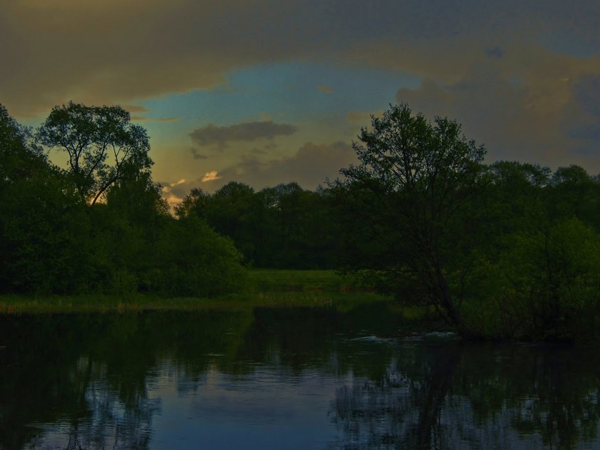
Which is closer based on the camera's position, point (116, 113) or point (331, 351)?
point (331, 351)

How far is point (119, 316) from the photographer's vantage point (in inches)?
1983

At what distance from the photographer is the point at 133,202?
77.5 m

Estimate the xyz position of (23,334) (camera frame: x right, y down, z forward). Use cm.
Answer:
(-1422, 564, 3661)

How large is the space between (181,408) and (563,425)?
9396mm

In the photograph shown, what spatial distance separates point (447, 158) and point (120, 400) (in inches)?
731

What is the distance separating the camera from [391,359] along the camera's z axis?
1134 inches

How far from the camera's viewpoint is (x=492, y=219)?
3282 cm

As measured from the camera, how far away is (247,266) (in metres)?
73.8

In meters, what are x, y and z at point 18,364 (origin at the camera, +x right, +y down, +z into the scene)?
(-10.28, 5.11, 26.07)

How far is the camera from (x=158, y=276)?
232 feet

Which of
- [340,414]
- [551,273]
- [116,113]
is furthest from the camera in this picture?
[116,113]

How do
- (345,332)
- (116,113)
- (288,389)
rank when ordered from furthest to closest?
(116,113)
(345,332)
(288,389)

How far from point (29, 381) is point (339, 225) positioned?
1626 cm

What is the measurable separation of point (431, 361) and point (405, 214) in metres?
7.34

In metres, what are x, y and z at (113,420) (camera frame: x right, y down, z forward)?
(-4.51, 4.71, 17.34)

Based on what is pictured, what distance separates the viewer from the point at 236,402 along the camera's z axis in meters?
20.0

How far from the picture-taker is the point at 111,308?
55.8m

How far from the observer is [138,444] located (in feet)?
49.7

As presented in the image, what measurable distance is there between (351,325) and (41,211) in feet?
104

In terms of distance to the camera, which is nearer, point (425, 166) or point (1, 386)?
point (1, 386)

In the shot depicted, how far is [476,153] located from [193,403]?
1836 centimetres

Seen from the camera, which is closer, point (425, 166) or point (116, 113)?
point (425, 166)
